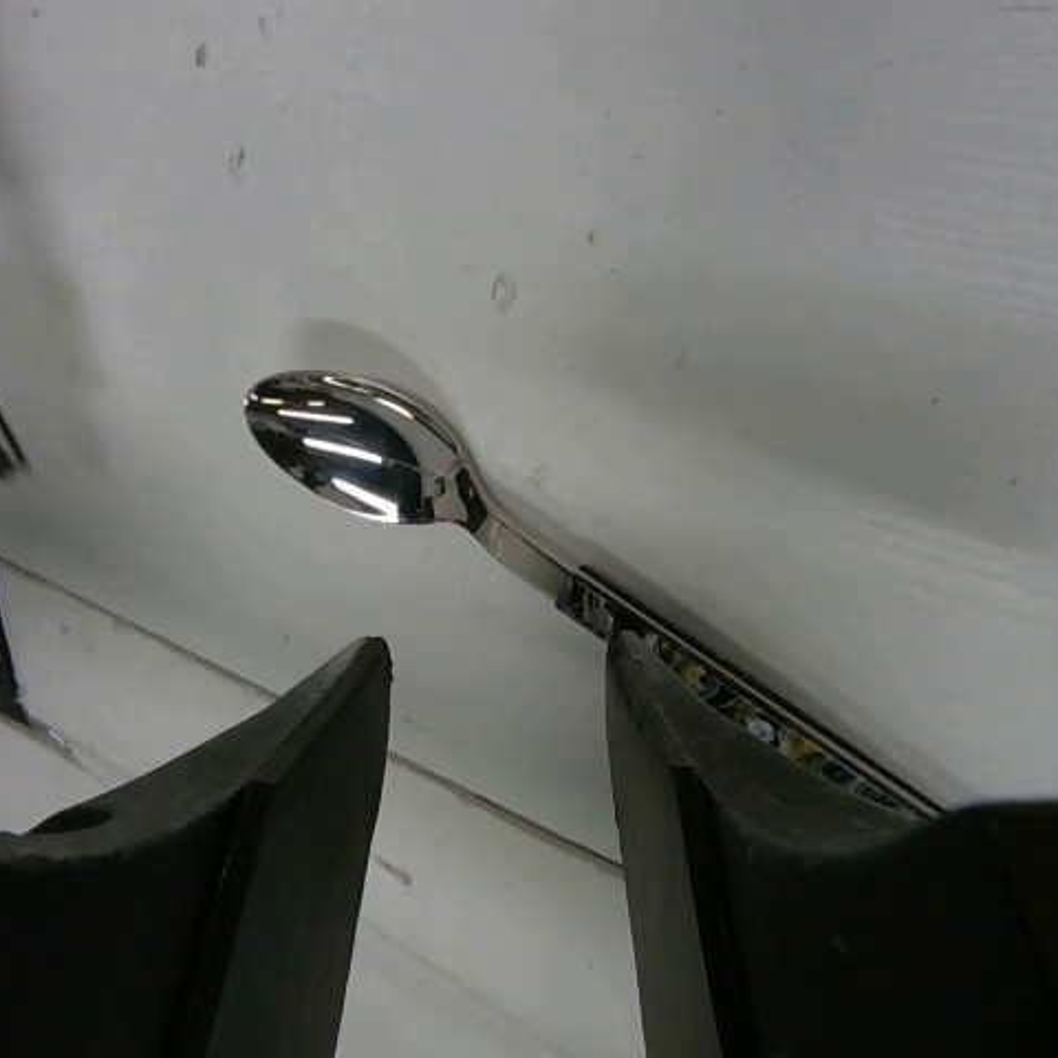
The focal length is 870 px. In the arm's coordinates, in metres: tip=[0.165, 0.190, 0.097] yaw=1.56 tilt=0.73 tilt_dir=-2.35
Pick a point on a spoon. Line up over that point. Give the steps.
Spoon: pixel (347, 444)
Spot straight below the gripper: (676, 514)
Gap right in the picture ≈ -0.081 m
Gap up in the picture ≈ 0.011 m
Picture right, in the arm's axes = (cos(yaw), sin(yaw)) = (cos(1.56), sin(1.56)) = (0.011, 1.000)
Picture up, in the arm's axes = (-sin(yaw), cos(yaw)) = (-1.000, 0.011)
Move = gap right × picture right + gap up × picture up = -0.081 × (0.011, 1.000) + 0.011 × (-1.000, 0.011) = (-0.012, -0.081) m
Goal = tip + move = (0.165, 0.190) + (-0.012, -0.081) = (0.153, 0.109) m
Length of the move = √((-0.012)² + (-0.081)²) = 0.082 m
Lined up before moving (within 0.02 m)? 0.082 ≥ 0.02, so no
